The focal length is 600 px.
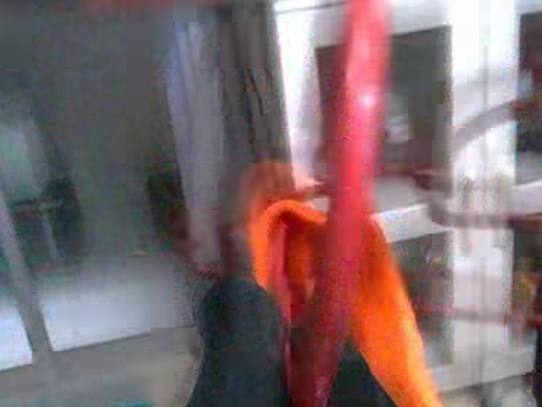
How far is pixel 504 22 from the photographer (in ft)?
3.29

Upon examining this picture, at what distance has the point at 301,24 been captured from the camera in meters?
0.94

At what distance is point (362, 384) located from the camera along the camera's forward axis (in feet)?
0.22

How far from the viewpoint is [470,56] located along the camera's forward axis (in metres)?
1.01

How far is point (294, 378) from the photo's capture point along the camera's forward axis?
0.07 meters

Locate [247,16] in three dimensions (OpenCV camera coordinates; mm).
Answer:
(-40, -307, 998)

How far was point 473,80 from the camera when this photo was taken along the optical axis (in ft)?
3.37

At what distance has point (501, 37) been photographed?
1.01 m

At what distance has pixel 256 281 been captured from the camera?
0.09 metres

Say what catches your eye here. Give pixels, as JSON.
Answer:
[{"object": "red hanger", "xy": [345, 160]}]

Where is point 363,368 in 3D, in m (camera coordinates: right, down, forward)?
(0.011, 0.019, 0.070)
